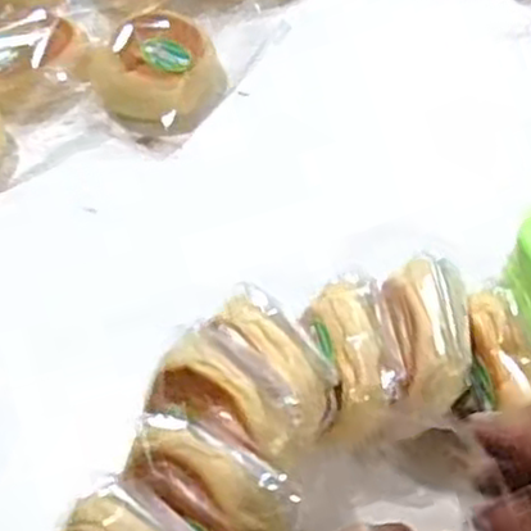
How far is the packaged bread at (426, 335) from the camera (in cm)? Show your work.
Opposite edges: (420, 256), (442, 414)
Real size ~ 8.6 cm
Apparent size = sqrt((442 - 420)**2 + (414 - 256)**2) = 160 px
Focal length ~ 880 px
Distance from the camera = focal length * real size / apparent size = 880 * 8.6 / 160 = 47.3 cm
